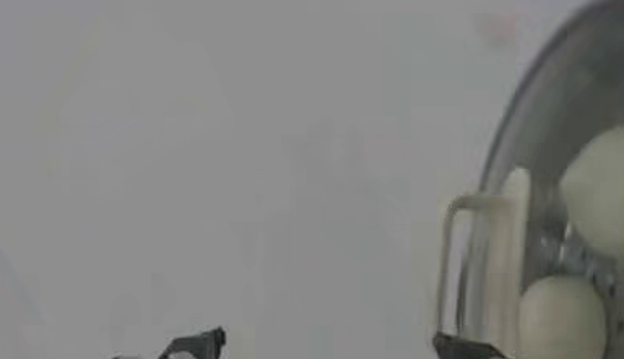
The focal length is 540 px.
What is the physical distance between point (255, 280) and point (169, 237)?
111 millimetres

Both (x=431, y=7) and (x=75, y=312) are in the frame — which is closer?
(x=75, y=312)

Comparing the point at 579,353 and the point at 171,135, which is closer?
the point at 579,353

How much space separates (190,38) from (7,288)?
362 millimetres

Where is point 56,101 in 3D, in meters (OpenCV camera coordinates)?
(-0.306, -0.092, 0.640)

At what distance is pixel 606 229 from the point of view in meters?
0.304

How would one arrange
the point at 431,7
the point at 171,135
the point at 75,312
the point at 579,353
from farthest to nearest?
the point at 431,7, the point at 171,135, the point at 75,312, the point at 579,353

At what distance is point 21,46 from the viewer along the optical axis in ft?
2.134

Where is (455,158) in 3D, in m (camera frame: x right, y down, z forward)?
(0.173, -0.025, 0.646)

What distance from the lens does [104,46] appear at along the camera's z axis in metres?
0.661

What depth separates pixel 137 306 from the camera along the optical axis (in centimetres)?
59.1

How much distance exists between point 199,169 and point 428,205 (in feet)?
0.906

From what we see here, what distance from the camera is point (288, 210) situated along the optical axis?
2.070ft

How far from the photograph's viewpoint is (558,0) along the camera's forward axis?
2.327ft

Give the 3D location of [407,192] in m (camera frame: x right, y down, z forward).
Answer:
(0.114, 0.016, 0.644)

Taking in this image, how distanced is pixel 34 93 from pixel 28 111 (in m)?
0.023

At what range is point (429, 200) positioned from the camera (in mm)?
641

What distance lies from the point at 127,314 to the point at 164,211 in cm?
12.2

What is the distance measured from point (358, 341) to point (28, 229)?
397 mm

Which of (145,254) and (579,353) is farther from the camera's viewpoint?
(145,254)

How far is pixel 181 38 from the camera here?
67.1 centimetres

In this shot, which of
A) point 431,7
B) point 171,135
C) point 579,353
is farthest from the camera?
point 431,7

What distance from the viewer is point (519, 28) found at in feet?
2.282
